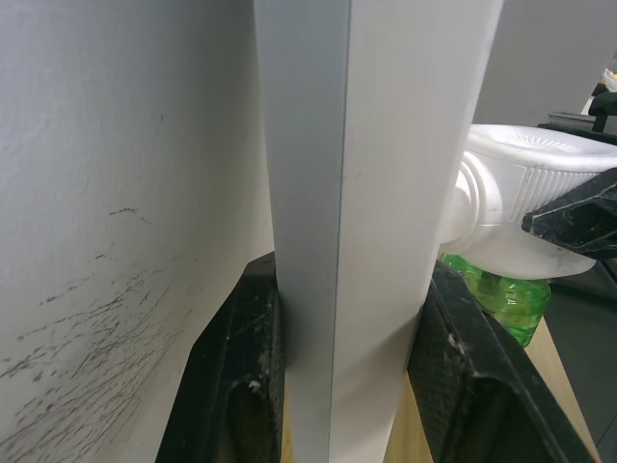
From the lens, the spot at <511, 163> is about 10.8 cm away.
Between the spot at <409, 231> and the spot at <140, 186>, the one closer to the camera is the spot at <409, 231>.
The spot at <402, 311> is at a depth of 7.0 cm.
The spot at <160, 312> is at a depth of 11.2 cm.
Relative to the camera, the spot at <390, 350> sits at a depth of 7.7 cm.
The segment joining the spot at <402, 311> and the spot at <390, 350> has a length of 1.2 cm.
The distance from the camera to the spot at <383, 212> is 5.9 cm.
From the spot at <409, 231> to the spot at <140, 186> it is 6.5 cm.
